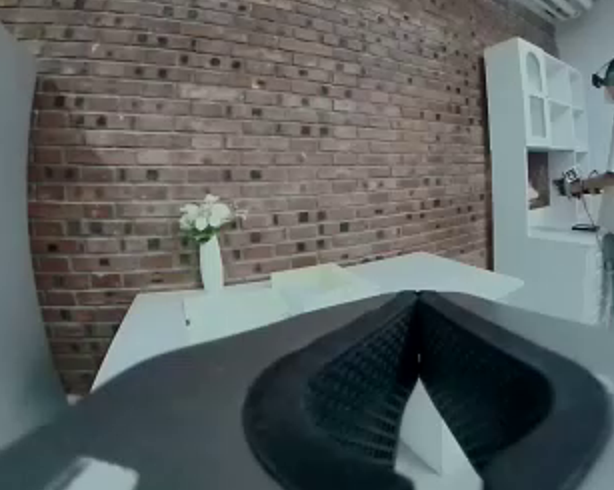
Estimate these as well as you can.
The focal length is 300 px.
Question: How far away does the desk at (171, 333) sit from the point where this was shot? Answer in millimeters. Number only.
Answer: 871

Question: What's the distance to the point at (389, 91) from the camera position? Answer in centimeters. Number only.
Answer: 125.6

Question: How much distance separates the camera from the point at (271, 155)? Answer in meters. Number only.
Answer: 1.166

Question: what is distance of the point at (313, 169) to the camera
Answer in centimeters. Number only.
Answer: 122.7

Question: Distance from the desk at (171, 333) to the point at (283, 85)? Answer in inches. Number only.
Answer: 36.3

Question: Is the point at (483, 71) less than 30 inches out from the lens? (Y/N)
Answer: N

